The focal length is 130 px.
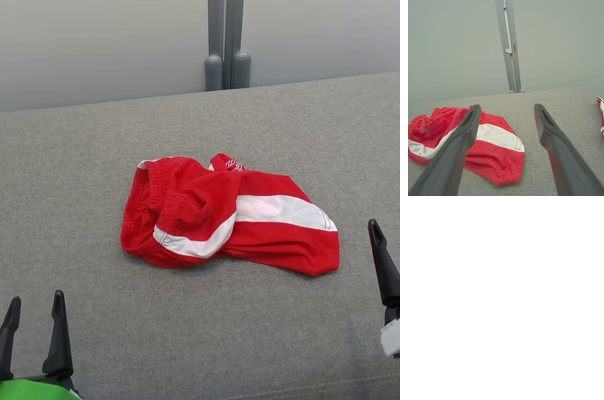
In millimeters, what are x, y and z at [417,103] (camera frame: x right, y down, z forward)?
(-395, 25, 584)

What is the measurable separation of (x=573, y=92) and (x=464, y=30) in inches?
23.83

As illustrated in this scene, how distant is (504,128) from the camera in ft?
0.970

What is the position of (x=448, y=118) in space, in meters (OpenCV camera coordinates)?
(-0.128, 0.046, 0.294)

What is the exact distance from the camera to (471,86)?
2.777ft

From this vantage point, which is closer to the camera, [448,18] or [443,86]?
[448,18]

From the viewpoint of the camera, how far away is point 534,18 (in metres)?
0.638

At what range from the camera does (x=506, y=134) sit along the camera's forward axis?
272 mm

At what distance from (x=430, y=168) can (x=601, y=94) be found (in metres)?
0.501

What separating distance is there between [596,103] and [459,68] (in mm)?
700

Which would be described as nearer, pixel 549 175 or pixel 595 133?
pixel 549 175

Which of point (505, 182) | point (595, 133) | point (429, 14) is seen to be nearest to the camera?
point (505, 182)

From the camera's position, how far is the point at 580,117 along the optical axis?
340 millimetres

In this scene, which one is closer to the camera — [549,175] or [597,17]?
[549,175]

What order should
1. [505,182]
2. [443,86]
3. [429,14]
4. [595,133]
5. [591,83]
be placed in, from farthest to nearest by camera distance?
1. [443,86]
2. [591,83]
3. [429,14]
4. [595,133]
5. [505,182]

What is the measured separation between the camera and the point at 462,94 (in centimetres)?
88.0

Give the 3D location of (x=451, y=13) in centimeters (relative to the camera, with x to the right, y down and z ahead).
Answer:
(-27.3, -42.5, 65.5)

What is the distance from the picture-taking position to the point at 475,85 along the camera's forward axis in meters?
0.840

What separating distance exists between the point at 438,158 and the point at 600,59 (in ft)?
2.736

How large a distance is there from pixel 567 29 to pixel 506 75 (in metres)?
0.386

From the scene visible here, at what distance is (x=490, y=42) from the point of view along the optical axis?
0.710 metres

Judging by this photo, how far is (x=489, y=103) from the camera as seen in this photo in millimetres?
467

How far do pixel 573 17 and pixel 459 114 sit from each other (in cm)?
66.7
